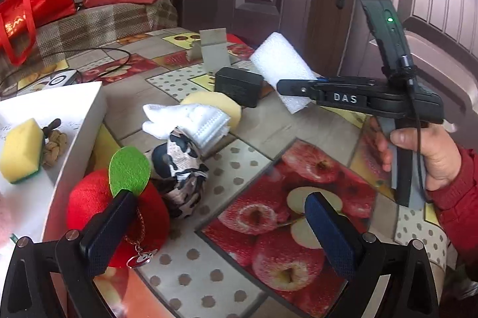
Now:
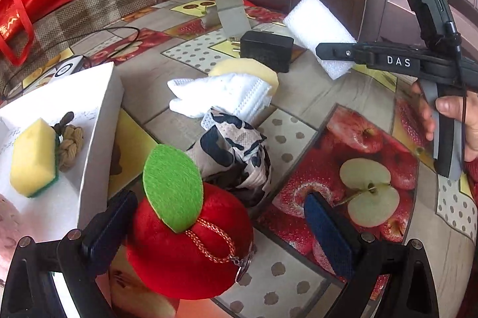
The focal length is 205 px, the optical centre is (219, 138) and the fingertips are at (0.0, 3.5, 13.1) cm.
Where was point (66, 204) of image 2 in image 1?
[42, 194]
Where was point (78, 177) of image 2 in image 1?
[56, 174]
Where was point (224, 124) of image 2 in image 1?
[173, 144]
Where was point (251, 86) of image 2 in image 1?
[211, 116]
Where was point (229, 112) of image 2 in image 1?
[189, 135]
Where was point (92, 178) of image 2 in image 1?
[67, 176]
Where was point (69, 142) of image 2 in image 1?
[53, 144]
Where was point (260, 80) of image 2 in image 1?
[221, 112]
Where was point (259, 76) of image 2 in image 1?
[220, 108]
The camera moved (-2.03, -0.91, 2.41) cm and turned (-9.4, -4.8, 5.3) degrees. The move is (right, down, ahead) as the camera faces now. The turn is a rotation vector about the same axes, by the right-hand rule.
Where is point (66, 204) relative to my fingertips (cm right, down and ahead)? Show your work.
Same point in image 1: (42, 194)
Lens distortion: too large to triangulate
Depth ≈ 11.3 cm
Right of the camera ≈ -11.3 cm
Down from the camera ≈ 4.9 cm
From the fingertips = (right, down, depth) - fingertips = (-11.3, 4.9, 11.3) - (0.0, 3.5, 13.1) = (-11.3, 1.4, -1.8) cm
Between the fingers? no
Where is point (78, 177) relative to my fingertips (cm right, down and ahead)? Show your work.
Same point in image 1: (56, 174)
Lens distortion: too large to triangulate
Depth ≈ 14.7 cm
Right of the camera ≈ -12.5 cm
Down from the camera ≈ 3.4 cm
From the fingertips = (right, down, depth) - fingertips = (-12.5, 3.4, 14.7) - (0.0, 3.5, 13.1) = (-12.5, -0.1, 1.6) cm
Between the fingers? no
